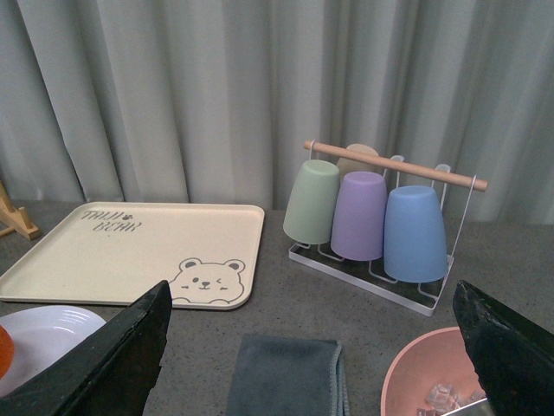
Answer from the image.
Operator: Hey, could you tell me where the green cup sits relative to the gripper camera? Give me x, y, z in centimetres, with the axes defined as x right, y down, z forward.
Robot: (4.5, -0.5, 48.0)
